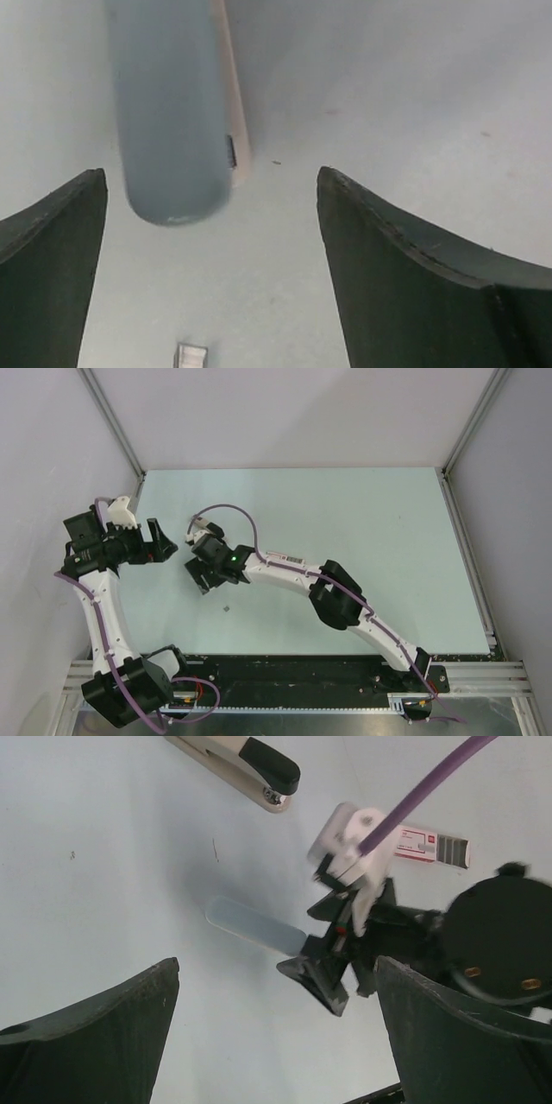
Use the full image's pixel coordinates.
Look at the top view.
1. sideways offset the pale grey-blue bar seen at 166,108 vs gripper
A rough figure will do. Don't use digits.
one centimetre left
